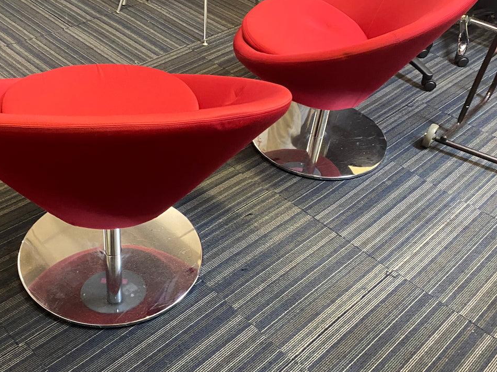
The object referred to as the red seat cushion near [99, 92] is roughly 44 cm long.
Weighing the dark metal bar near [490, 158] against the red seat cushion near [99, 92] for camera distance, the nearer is the red seat cushion.
